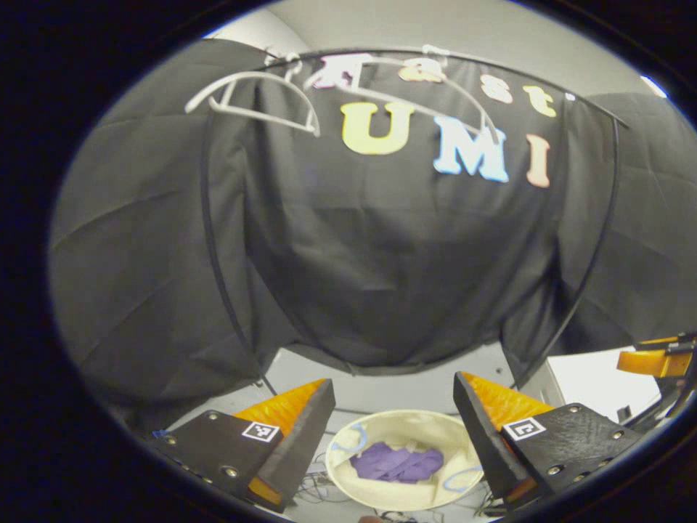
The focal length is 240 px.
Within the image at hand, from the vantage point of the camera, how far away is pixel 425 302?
1.01m

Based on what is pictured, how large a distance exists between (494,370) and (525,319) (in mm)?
405

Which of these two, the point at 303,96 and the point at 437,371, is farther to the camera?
the point at 437,371

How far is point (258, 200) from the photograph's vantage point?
1.02 m

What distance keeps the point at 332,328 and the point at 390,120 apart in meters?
1.18

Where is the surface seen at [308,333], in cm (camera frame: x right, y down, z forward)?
(-23.3, 44.9, 123.3)

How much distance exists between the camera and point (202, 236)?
2.741 feet

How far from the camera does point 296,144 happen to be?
0.92 metres

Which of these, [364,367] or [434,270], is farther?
[364,367]

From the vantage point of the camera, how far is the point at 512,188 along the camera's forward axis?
0.81 meters

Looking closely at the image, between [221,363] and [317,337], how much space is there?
56.4 cm

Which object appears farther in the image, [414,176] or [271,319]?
[271,319]

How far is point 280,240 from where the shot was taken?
1046 millimetres

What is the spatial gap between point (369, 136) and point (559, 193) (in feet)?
3.38

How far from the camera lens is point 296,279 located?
1.10 meters

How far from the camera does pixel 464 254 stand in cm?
92.3

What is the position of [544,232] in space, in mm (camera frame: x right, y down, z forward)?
(1026, -188, 892)

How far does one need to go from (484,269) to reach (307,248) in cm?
83.3

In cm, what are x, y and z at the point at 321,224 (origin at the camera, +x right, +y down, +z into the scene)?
(-12.1, -18.0, 99.4)

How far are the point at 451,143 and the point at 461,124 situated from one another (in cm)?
13.0

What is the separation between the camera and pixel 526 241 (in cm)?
90.9
